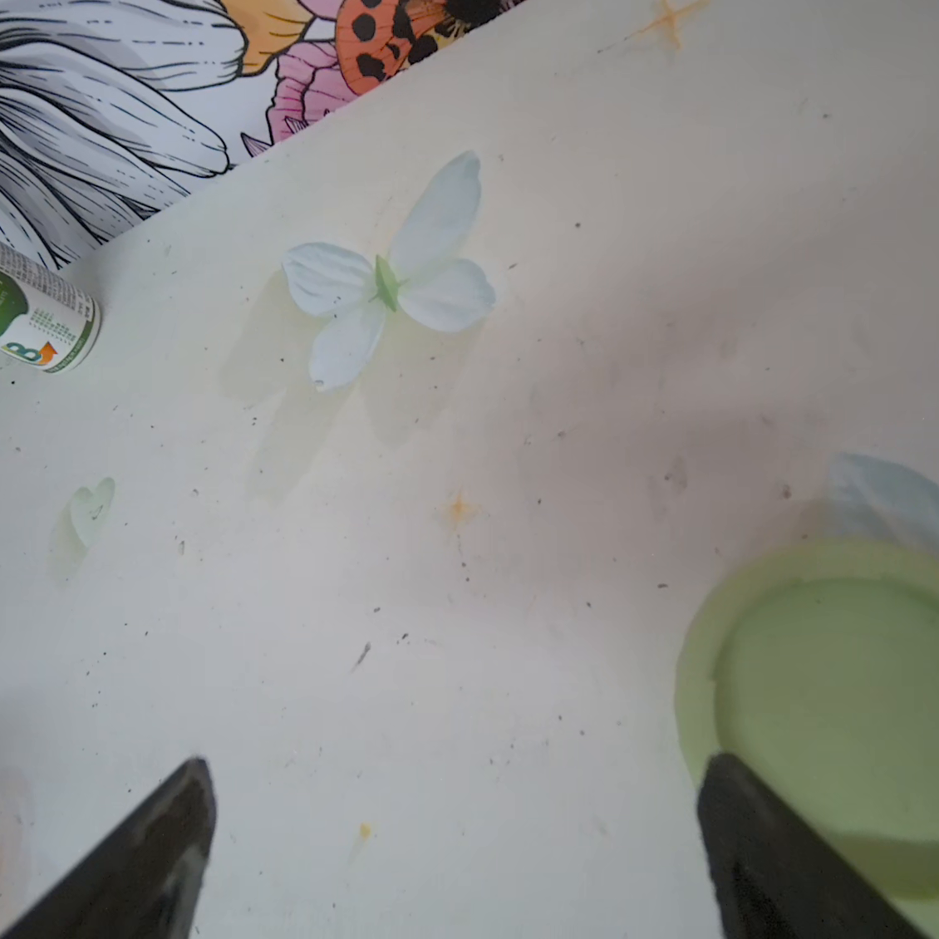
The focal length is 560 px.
Query: Checking: how far is the pale green round lid near [889, 691] from my camera right now?
1: 33 mm 2: 132 mm 3: 66 mm
Result: 2: 132 mm
Query: How big is the gap between the gripper tips and the printed white butterfly near [424, 282]?
1: 375 mm 2: 752 mm 3: 1505 mm 4: 188 mm
Result: 4: 188 mm
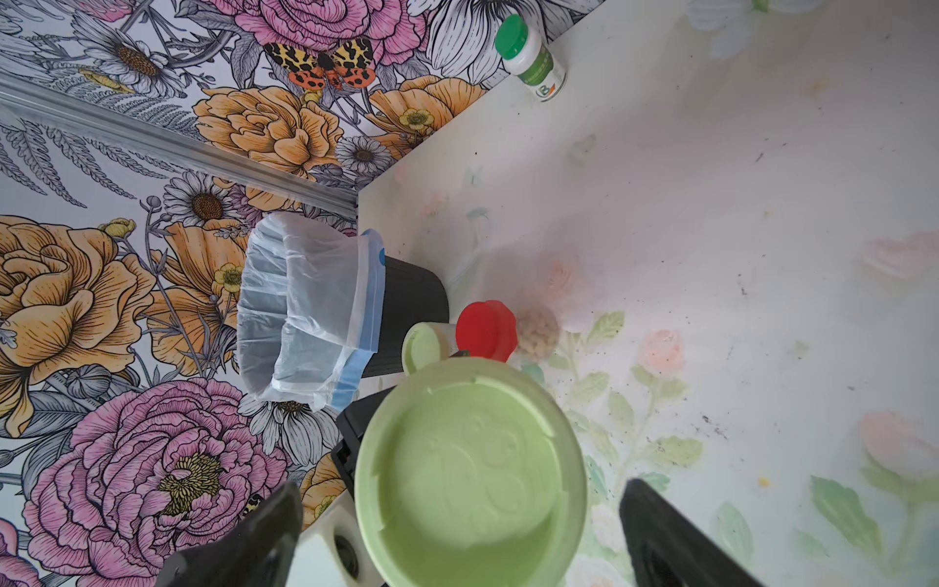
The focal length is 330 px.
Query: Checking: how far is the red lid near [487, 337] from my camera right now?
1: 244 mm 2: 355 mm
Result: 2: 355 mm
Query: How big is the gap between the gripper tips and the green lid near [471, 480]? (in mm)
Result: 16 mm.
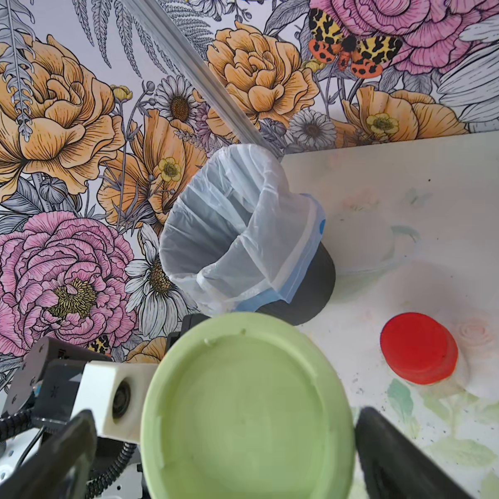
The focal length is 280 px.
Query: Checking: how far is the red lid from my camera right now?
1: 111 mm 2: 303 mm 3: 501 mm 4: 183 mm
Result: 2: 303 mm
